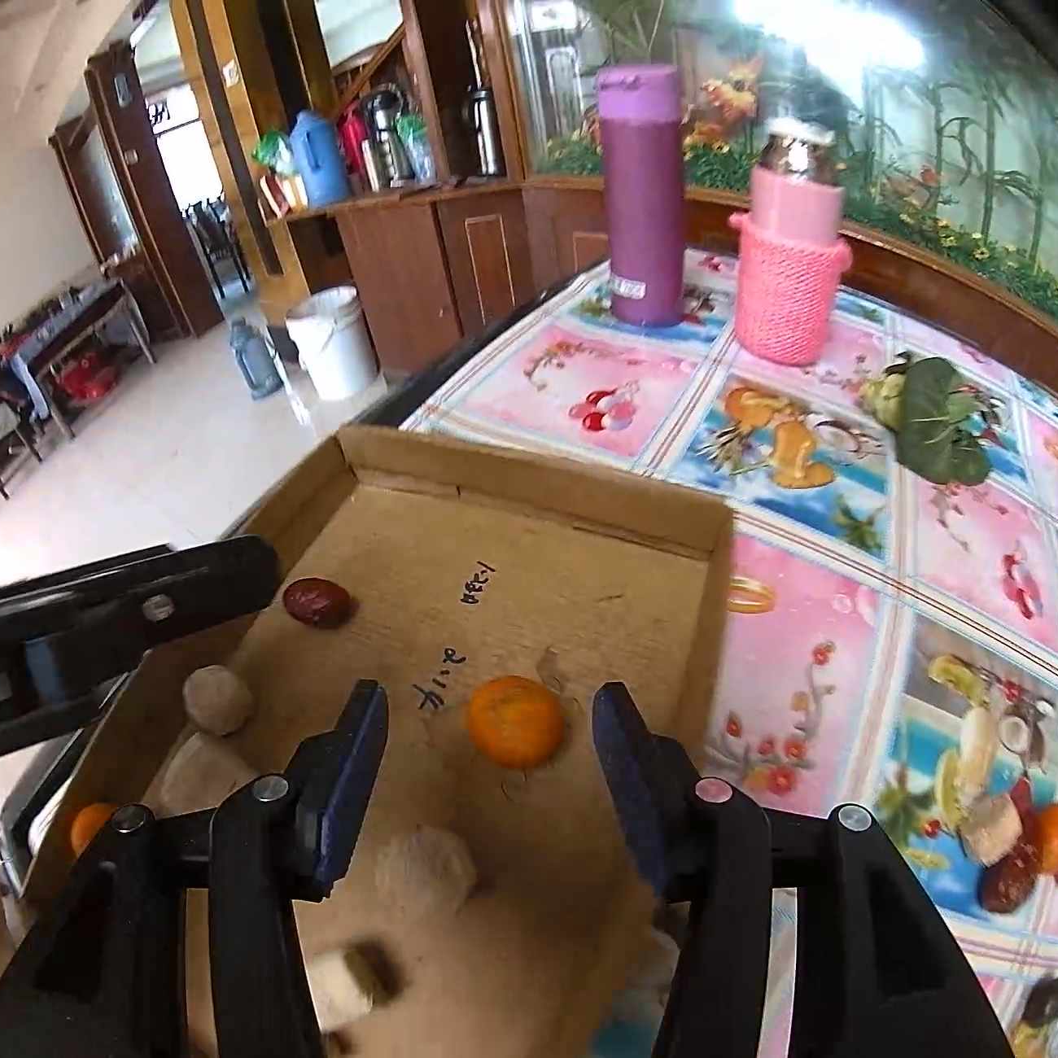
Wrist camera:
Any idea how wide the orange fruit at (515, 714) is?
3.2 centimeters.
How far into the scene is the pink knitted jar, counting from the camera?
25.4 centimeters.
